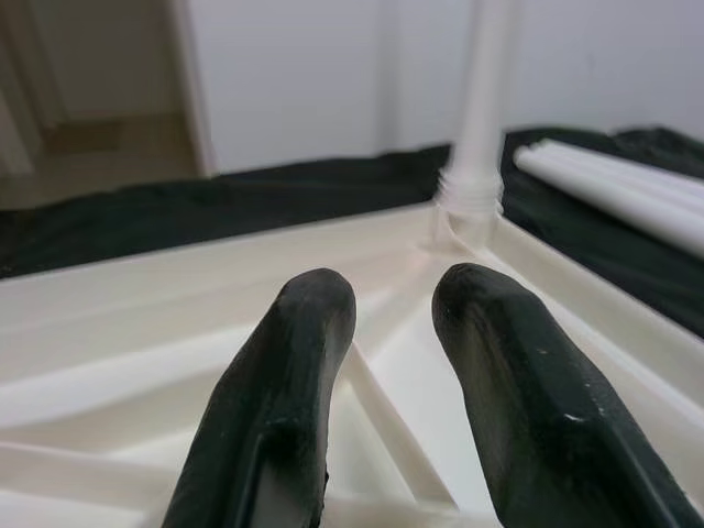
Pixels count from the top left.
<question>The surface at [409, 468] — depth (cm)?</question>
<answer>About 18.9 cm.</answer>
<question>How far is the surface at [204, 70] from where the picture was taken (cm)?</question>
<answer>About 45.0 cm.</answer>
<question>depth of the surface at [142, 333]
(Unit: cm)</question>
<answer>About 24.3 cm.</answer>
<question>Please compute the straight-line distance between the surface at [204, 70] and the surface at [305, 328]. (Unit: cm)</question>
<answer>About 45.2 cm.</answer>
<question>depth of the surface at [362, 449]
(Unit: cm)</question>
<answer>About 19.9 cm.</answer>
